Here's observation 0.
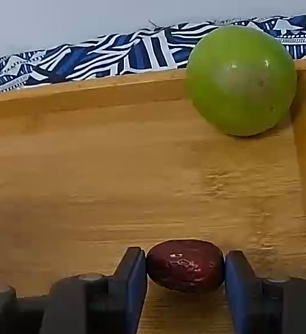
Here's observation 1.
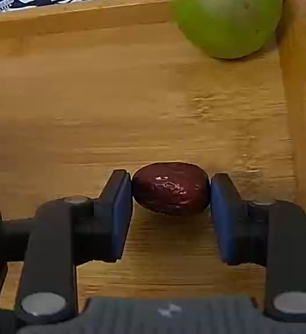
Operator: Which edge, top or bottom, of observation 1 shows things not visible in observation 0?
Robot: bottom
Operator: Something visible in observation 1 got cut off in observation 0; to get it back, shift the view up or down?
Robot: down
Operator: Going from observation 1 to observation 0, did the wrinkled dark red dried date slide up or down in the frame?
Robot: down
